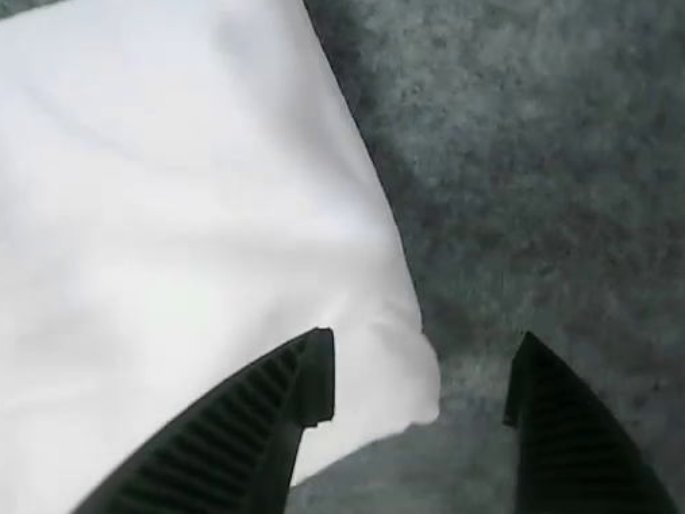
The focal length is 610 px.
The straight-line distance between the spot at pixel (304, 107) and the white shirt located at (133, 181) is 5.3cm.
The estimated distance from the spot at pixel (637, 352) to the spot at pixel (489, 145) is 7.7cm.
Seen from the camera, the spot at pixel (358, 8) lies at a depth of 17.0cm.
The range from the camera to the spot at pixel (637, 352) is 18.1cm.
The camera depth at the spot at pixel (304, 107) is 17.3cm.
From the lens, the white shirt located at (133, 181) is about 17.5cm away.
Seen from the camera, the spot at pixel (489, 145) lies at a depth of 17.5cm.
The photo places the spot at pixel (568, 62) at a depth of 17.2cm.
